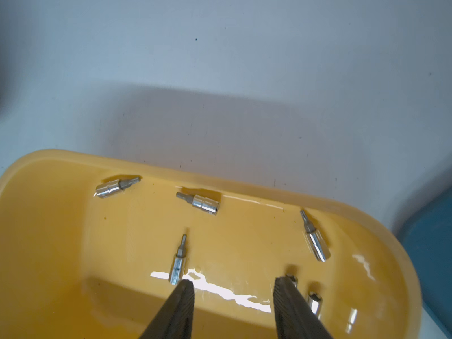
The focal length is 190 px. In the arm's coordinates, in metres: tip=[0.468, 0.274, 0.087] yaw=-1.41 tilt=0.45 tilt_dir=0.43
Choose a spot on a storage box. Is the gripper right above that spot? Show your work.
Storage box: pixel (25, 234)
Where the gripper would land: (231, 235)
Error right in the image ≈ -0.150 m
Error up in the image ≈ 0.008 m
Image right, in the arm's axes = (cos(yaw), sin(yaw)) = (cos(-1.41), sin(-1.41)) = (0.160, -0.987)
Image up, in the arm's axes = (-sin(yaw), cos(yaw)) = (0.987, 0.160)
Move = error right · image right + error up · image up = -0.150 · (0.160, -0.987) + 0.008 · (0.987, 0.160) = (-0.016, 0.149) m
Target = tip + move = (0.468, 0.274) + (-0.016, 0.149) = (0.452, 0.423) m
Length of the move = √((-0.016)² + 0.149²) = 0.150 m
Lined up (within 0.02 m)? 0.150 ≥ 0.02, so no
